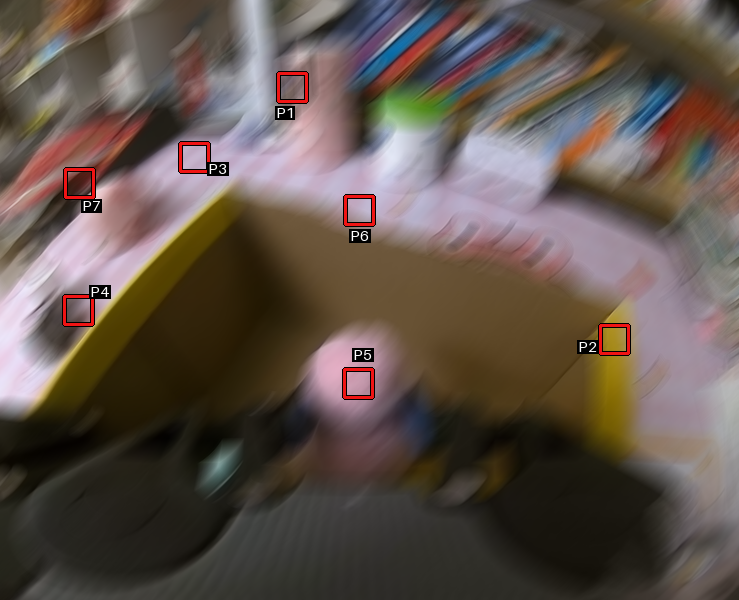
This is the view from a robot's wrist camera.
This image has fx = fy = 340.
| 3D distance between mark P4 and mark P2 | 46.9 cm. |
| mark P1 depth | 37.8 cm. |
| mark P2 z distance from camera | 13.7 cm. |
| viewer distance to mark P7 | 41.3 cm. |
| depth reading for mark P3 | 49.7 cm. |
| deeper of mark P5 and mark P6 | Mark P6. |
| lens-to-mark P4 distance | 29.5 cm. |
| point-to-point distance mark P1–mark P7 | 39.2 cm. |
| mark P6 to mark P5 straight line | 30.6 cm. |
